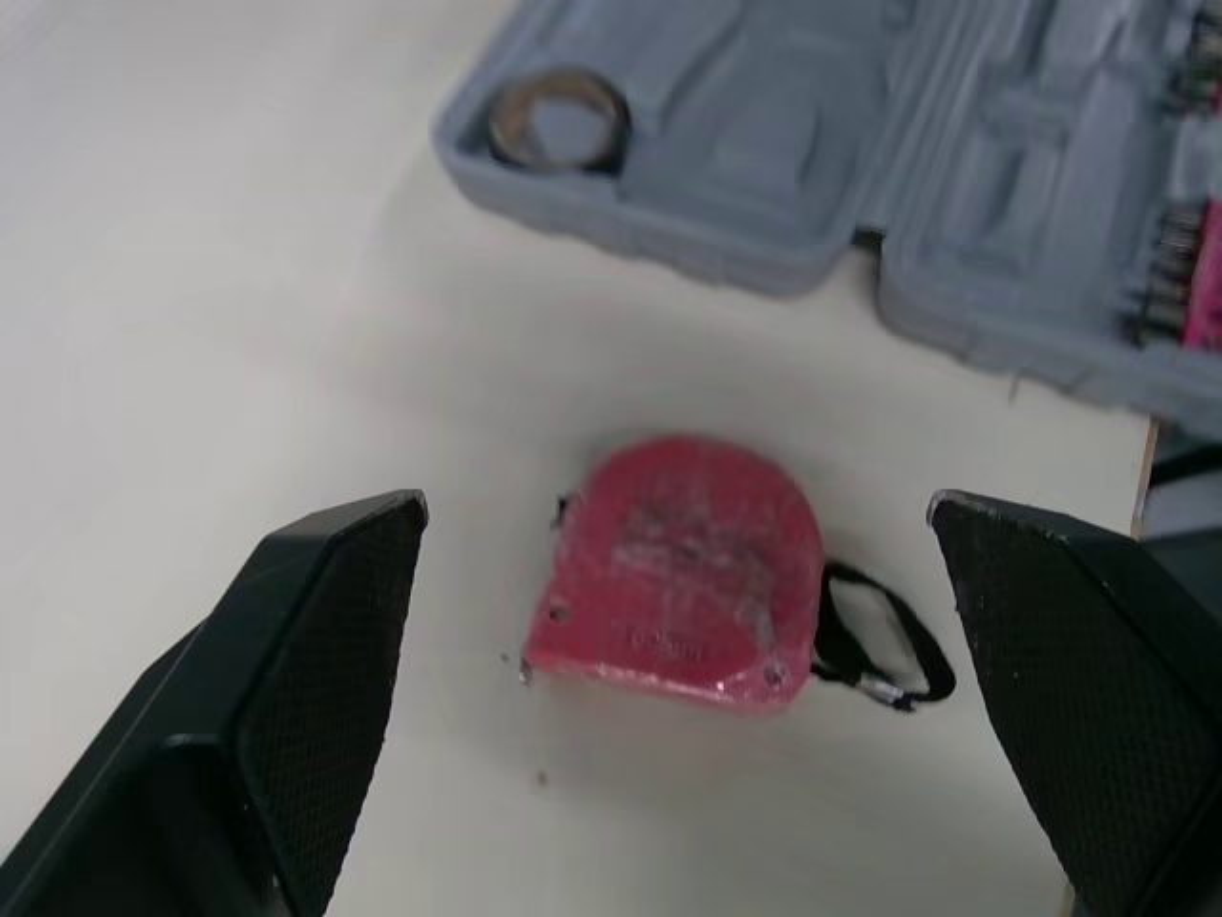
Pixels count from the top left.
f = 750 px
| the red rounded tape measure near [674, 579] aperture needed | 0.05 m |
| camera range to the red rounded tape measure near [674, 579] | 0.15 m |
